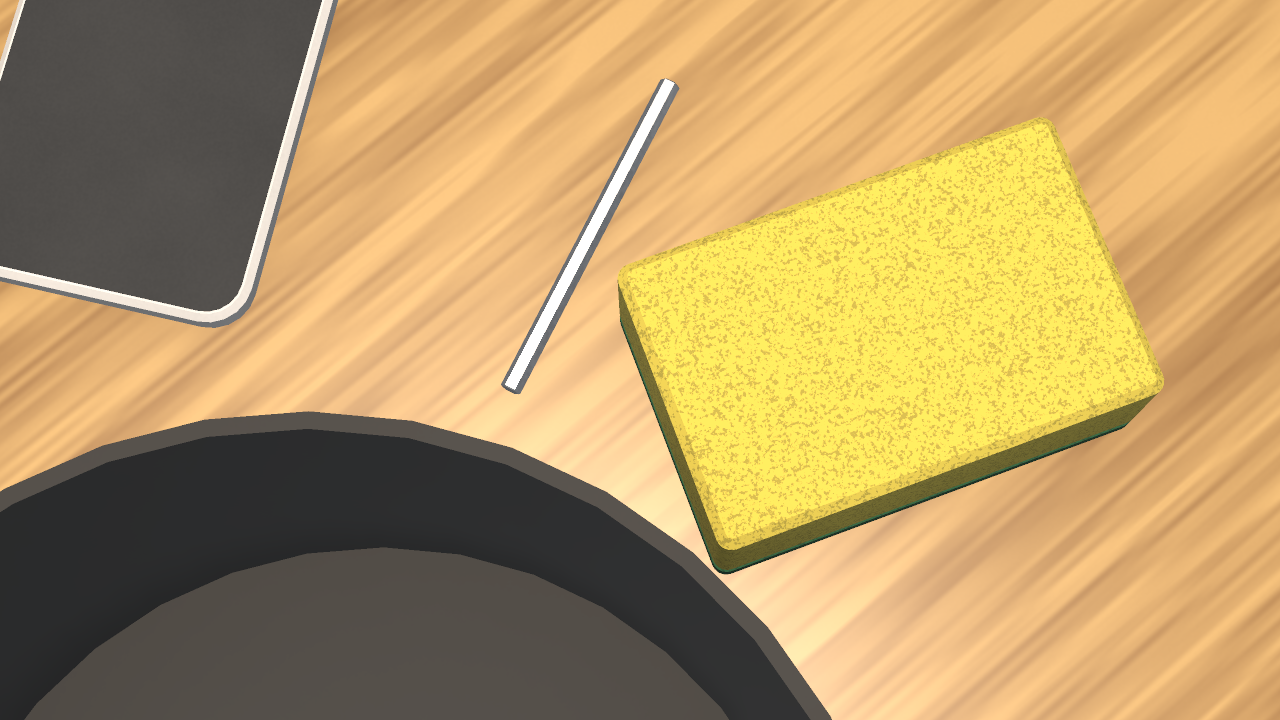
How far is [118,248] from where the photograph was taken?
0.503 m

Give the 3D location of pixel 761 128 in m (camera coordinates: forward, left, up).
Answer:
(0.517, -0.027, 0.052)

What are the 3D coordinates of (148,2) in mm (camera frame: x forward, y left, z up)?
(516, 110, 80)

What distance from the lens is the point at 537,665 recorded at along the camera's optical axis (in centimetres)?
48.6

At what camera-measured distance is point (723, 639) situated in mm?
404

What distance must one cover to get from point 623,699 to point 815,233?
106 millimetres

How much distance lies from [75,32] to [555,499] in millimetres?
192

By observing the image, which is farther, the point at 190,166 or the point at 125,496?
the point at 190,166

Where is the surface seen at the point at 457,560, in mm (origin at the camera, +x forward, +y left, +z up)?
(491, 39, -43)

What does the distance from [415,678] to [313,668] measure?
22mm

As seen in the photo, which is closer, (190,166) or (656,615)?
(656,615)

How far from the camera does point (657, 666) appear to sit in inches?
19.12

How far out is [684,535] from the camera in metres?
0.496

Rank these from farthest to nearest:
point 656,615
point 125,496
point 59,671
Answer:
1. point 59,671
2. point 656,615
3. point 125,496

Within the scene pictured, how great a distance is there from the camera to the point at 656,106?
0.514 metres

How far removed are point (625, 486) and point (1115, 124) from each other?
13.7 centimetres

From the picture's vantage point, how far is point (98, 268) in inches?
19.77

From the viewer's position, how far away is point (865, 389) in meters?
0.464

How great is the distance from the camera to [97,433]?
502 mm

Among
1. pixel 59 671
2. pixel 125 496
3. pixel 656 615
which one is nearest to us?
pixel 125 496

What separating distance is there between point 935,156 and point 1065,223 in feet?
0.099

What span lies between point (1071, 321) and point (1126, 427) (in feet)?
0.145

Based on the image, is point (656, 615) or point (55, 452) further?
point (55, 452)
